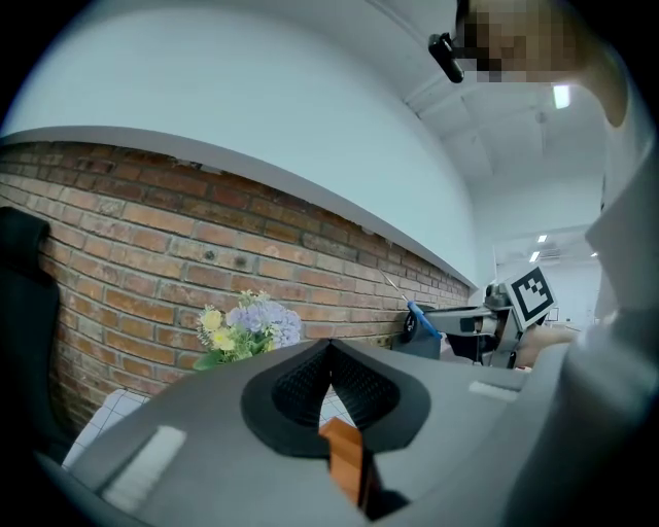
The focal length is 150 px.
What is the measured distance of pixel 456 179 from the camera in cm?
136.8

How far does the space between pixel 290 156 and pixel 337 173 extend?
0.140m

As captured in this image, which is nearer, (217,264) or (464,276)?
(217,264)

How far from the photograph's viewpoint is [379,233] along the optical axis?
23.91 inches

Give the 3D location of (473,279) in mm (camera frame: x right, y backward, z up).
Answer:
(1589, -1343, -179)

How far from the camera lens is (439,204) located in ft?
2.826

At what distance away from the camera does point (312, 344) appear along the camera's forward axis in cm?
9.8

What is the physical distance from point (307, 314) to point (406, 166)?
818mm

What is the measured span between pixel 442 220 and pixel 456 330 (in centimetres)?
95.9

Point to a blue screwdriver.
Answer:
[415, 314]

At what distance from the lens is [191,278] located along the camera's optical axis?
0.318 m

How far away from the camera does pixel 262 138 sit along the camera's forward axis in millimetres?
299

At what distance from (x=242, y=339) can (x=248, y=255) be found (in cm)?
24.2

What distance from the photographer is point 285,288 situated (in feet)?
1.479

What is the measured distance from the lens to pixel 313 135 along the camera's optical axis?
37.9cm

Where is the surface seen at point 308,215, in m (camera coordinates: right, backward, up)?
(-0.068, -0.505, 0.160)

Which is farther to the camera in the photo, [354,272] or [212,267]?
[354,272]

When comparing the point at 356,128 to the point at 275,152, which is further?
the point at 356,128
